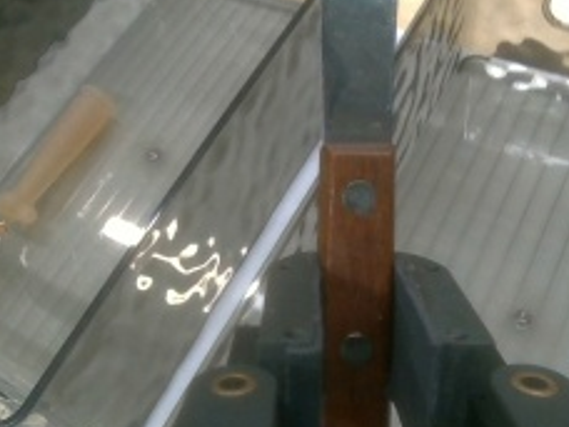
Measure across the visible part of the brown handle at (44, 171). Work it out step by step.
Physical size ≈ 8.1 cm
Opposite edges: (6, 219), (105, 96)
Size in the image = √((105 - 6)² + (219 - 96)²) = 158 px
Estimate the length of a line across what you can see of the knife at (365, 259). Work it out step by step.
Physical size ≈ 1.1 cm
Opposite edges: (321, 259), (394, 260)
Size in the image = √((394 - 321)² + (260 - 259)²) = 73 px
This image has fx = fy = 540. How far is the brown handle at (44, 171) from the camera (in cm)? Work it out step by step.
Distance = focal length · physical size / size in the image = 540 · 8.1 / 158 = 27.7 cm
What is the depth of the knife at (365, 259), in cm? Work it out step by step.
Distance = focal length · physical size / size in the image = 540 · 1.1 / 73 = 8.1 cm
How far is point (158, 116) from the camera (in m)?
0.29
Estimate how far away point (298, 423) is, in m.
0.07
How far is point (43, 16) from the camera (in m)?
0.28
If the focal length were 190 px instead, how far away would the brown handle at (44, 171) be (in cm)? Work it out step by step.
Distance = focal length · physical size / size in the image = 190 · 8.1 / 158 = 9.7 cm
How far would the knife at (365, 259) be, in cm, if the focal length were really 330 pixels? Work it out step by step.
Distance = focal length · physical size / size in the image = 330 · 1.1 / 73 = 5.0 cm
